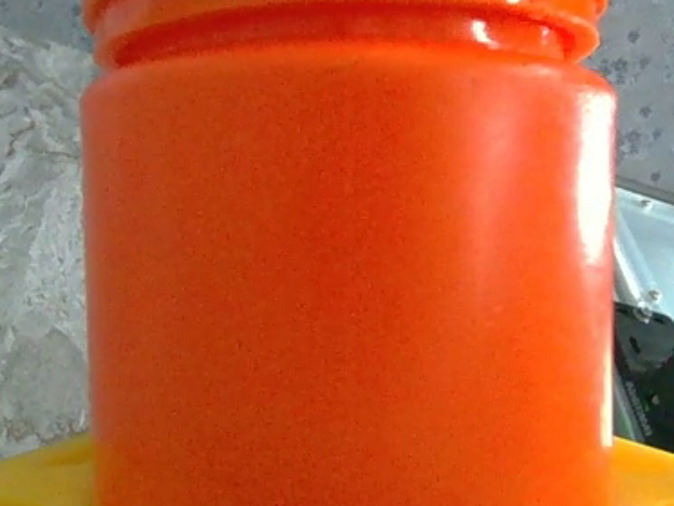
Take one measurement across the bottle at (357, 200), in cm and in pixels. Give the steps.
Actual size ~ 4.6 cm
Endpoints: (85, 200), (611, 200)
Size in the image = 611 - 85 = 526 px
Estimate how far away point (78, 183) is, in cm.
46.4
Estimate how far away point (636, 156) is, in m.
0.746
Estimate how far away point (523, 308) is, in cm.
5.5
